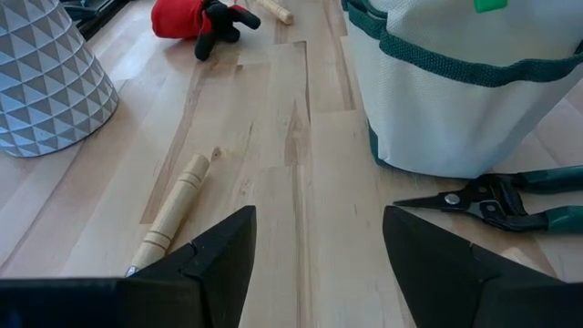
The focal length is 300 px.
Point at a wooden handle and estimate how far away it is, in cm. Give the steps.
Position in the image: (158, 237)
Edge pixels: (159, 212), (179, 223)
Size in the image = √((179 − 159)² + (223 − 212)²) = 23 px
Real size ≈ 1.6 cm
Depth = focal length × real size / size in the image = 300 × 1.6 / 23 = 20.9 cm
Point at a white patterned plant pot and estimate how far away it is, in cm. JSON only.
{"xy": [57, 91], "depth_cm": 26.4}
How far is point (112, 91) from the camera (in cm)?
32.8
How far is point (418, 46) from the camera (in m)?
0.142
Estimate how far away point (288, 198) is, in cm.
21.8
